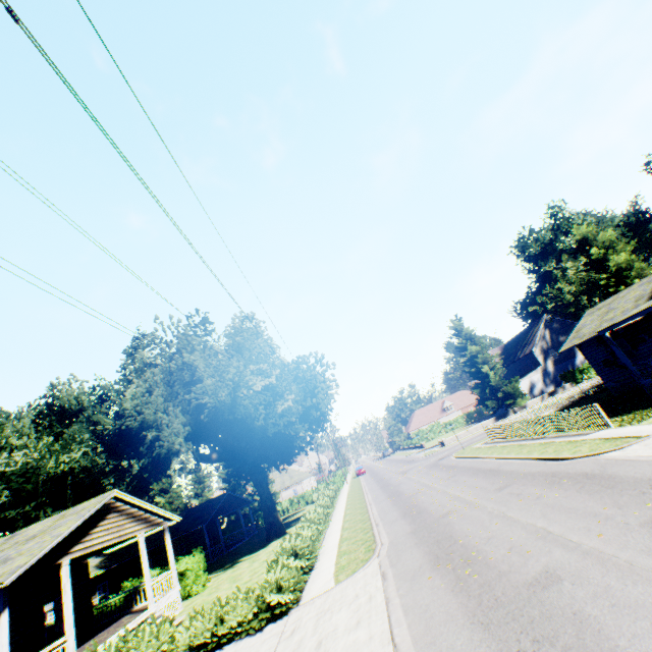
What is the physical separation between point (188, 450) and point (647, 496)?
2846 centimetres

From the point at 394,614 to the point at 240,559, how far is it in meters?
23.8

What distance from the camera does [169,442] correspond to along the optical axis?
2438cm

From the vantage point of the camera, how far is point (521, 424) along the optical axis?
77.3 feet

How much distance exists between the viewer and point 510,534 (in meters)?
9.41

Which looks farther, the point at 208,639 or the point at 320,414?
the point at 320,414

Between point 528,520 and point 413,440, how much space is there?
6111cm

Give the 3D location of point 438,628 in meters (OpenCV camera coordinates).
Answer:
(2.30, 6.18, 6.67)

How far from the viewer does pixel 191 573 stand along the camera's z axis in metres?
20.8

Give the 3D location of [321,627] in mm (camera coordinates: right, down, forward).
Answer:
(-125, 8181, 8859)

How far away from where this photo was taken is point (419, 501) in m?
18.7

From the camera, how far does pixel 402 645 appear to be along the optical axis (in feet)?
21.6

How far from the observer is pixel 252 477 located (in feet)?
104

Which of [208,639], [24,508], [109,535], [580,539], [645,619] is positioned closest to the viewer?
[645,619]

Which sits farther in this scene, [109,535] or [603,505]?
[109,535]

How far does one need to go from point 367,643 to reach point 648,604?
210 inches

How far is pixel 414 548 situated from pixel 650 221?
72.1 m

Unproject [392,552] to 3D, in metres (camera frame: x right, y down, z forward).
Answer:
(2.51, 8.52, 12.26)

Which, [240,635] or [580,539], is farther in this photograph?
[240,635]

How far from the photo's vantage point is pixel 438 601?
7.63 m

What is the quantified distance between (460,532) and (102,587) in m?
41.6

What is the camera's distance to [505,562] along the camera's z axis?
8.01 m

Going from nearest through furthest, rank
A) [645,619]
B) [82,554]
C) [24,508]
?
[645,619] → [82,554] → [24,508]
